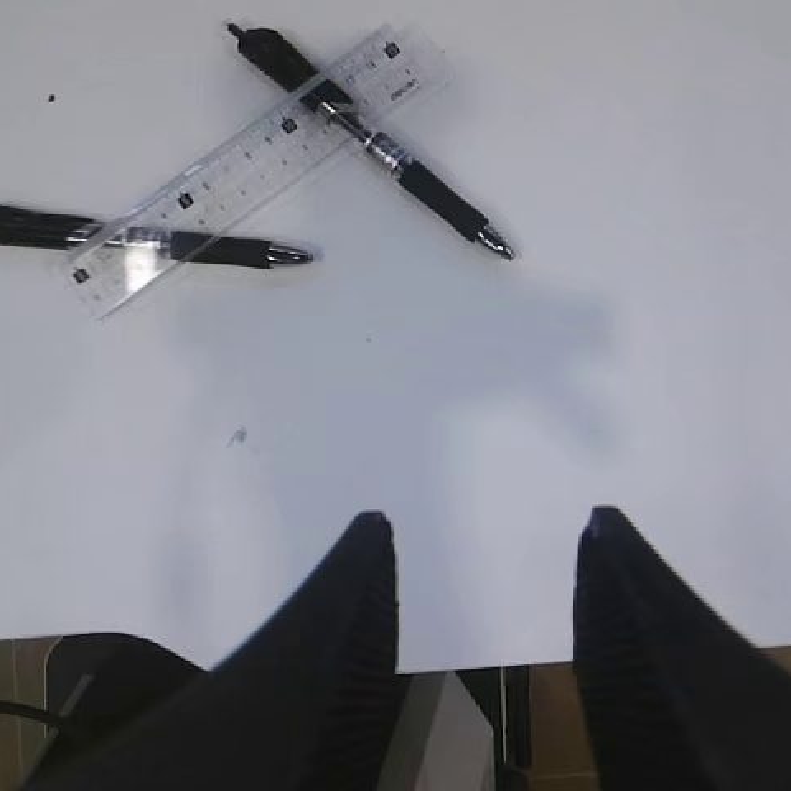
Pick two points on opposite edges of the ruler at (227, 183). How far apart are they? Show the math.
Actual span ≈ 17.0 cm
Edges: (75, 289), (431, 42)
Span in the image = sqrt((431 - 75)^2 + (289 - 42)^2) = 433 px
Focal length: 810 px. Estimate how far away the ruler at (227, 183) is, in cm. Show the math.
Depth = focal length * actual span / span in the image = 810 * 17.0 / 433 = 31.8 cm
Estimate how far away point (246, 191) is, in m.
0.316
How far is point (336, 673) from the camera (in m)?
0.079
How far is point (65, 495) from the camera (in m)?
0.324
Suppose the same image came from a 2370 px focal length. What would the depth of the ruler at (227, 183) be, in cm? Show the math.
Depth = focal length * actual span / span in the image = 2370 * 17.0 / 433 = 93.0 cm
